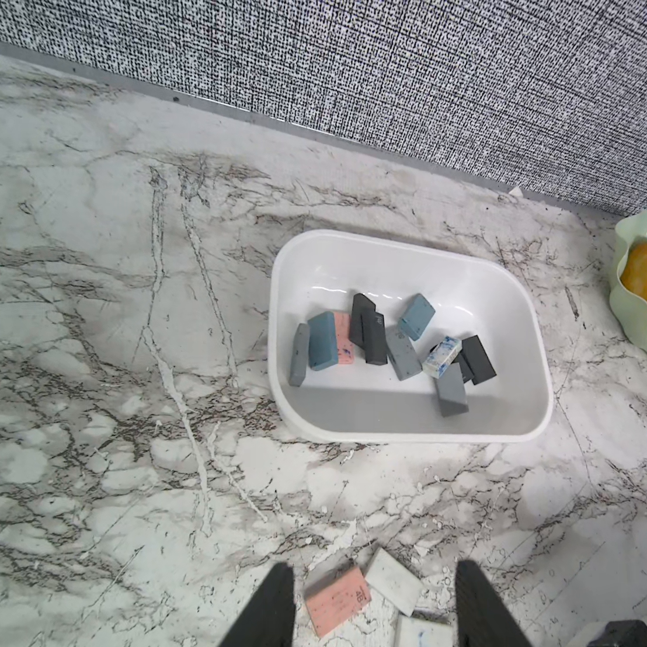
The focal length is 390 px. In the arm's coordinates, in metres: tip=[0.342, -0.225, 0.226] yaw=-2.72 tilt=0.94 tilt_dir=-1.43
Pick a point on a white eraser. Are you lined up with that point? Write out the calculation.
White eraser: pixel (389, 577)
Where the gripper would land, going straight down: (260, 556)
Offset right in the image ≈ 0.094 m
Offset up in the image ≈ -0.015 m
Image right, in the arm's axes = (cos(yaw), sin(yaw)) = (cos(-2.72), sin(-2.72)) = (-0.912, -0.409)
Image up, in the arm's axes = (-sin(yaw), cos(yaw)) = (0.409, -0.912)
Move = offset right · image right + offset up · image up = 0.094 · (-0.912, -0.409) + (-0.015) · (0.409, -0.912) = (-0.092, -0.025) m
Goal = tip + move = (0.342, -0.225) + (-0.092, -0.025) = (0.250, -0.250) m
Length of the move = √((-0.092)² + (-0.025)²) = 0.095 m
Lined up (within 0.02 m)? 0.095 ≥ 0.02, so no
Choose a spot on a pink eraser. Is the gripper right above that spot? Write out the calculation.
Pink eraser: pixel (338, 602)
Where the gripper would land, going straight down: (260, 556)
Offset right in the image ≈ 0.056 m
Offset up in the image ≈ -0.029 m
Image right, in the arm's axes = (cos(yaw), sin(yaw)) = (cos(-2.72), sin(-2.72)) = (-0.912, -0.409)
Image up, in the arm's axes = (-sin(yaw), cos(yaw)) = (0.409, -0.912)
Move = offset right · image right + offset up · image up = 0.056 · (-0.912, -0.409) + (-0.029) · (0.409, -0.912) = (-0.063, 0.004) m
Goal = tip + move = (0.342, -0.225) + (-0.063, 0.004) = (0.279, -0.221) m
Length of the move = √((-0.063)² + 0.004²) = 0.063 m
Lined up (within 0.02 m)? 0.063 ≥ 0.02, so no
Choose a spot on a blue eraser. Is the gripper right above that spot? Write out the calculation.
Blue eraser: pixel (323, 327)
Where the gripper would land, going straight down: (260, 556)
Offset right in the image ≈ 0.031 m
Offset up in the image ≈ 0.162 m
Image right, in the arm's axes = (cos(yaw), sin(yaw)) = (cos(-2.72), sin(-2.72)) = (-0.912, -0.409)
Image up, in the arm's axes = (-sin(yaw), cos(yaw)) = (0.409, -0.912)
Move = offset right · image right + offset up · image up = 0.031 · (-0.912, -0.409) + 0.162 · (0.409, -0.912) = (0.038, -0.160) m
Goal = tip + move = (0.342, -0.225) + (0.038, -0.160) = (0.380, -0.385) m
Length of the move = √(0.038² + (-0.160)²) = 0.164 m
Lined up (within 0.02 m)? 0.164 ≥ 0.02, so no
